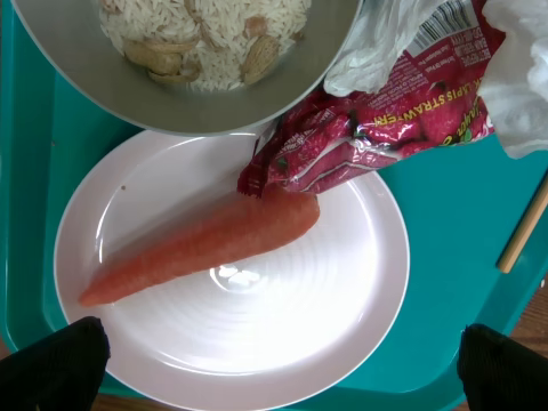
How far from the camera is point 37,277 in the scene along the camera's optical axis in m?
0.205

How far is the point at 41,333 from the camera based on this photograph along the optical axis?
8.62 inches

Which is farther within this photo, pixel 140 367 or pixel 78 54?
pixel 140 367

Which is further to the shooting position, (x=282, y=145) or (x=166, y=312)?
(x=166, y=312)

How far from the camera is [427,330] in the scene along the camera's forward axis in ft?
0.815

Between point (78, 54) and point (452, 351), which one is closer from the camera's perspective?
point (78, 54)

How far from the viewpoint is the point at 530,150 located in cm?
11.4

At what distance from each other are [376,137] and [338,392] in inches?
7.93

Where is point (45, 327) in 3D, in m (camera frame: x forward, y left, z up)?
(0.220, 0.134, -0.072)

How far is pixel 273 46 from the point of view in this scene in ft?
0.531

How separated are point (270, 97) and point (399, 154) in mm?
57

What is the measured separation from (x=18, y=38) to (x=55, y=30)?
0.116 feet

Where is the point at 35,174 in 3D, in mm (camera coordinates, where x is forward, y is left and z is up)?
(183, 116, 15)

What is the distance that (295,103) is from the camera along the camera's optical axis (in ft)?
0.447

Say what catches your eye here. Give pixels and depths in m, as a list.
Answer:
- small tapered orange carrot (203, 244): 0.179 m
- round pale pink plate (260, 331): 0.233 m
- crinkled red plastic wrapper (375, 126): 0.136 m

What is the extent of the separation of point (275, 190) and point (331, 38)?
2.62 inches

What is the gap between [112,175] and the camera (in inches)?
7.00

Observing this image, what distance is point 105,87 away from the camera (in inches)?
5.57
